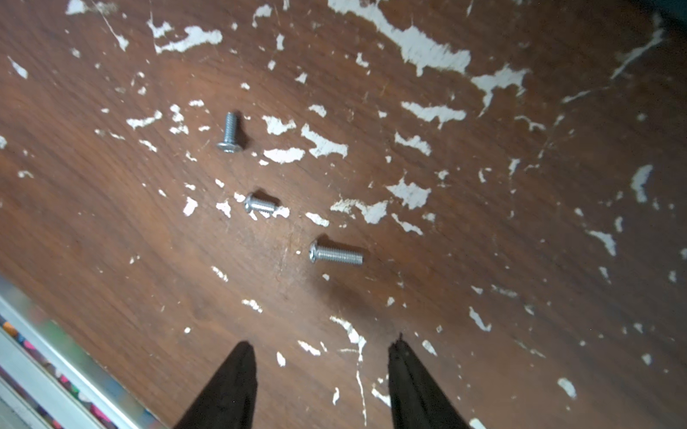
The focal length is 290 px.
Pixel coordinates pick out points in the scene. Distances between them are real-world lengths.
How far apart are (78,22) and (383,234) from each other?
178mm

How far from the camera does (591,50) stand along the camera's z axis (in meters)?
0.107

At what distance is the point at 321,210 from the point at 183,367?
11.1 cm

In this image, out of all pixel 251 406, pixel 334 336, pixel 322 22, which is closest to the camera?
pixel 251 406

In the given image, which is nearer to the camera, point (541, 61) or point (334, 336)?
point (541, 61)

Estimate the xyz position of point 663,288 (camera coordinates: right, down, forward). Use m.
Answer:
(0.116, 0.025, 0.119)

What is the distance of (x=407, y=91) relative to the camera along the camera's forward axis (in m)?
0.117

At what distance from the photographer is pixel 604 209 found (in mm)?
116

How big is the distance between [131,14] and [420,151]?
0.147 m

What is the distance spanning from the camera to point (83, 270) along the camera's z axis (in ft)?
0.498

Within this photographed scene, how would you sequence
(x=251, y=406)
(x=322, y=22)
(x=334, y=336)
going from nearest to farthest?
(x=251, y=406) < (x=322, y=22) < (x=334, y=336)

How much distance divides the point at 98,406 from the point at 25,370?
0.054 metres

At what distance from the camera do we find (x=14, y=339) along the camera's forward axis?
168mm

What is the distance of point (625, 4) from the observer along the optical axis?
0.341ft

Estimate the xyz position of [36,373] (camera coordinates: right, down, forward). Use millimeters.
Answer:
(-187, 90, 167)

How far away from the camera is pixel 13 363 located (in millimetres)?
168

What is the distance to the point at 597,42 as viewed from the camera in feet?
0.350

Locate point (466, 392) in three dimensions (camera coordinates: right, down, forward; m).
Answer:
(0.052, 0.071, 0.135)

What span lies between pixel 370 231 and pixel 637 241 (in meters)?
0.096

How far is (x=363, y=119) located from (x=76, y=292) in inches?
7.14

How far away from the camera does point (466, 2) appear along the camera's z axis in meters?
0.109

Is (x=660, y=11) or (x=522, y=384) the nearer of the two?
(x=660, y=11)
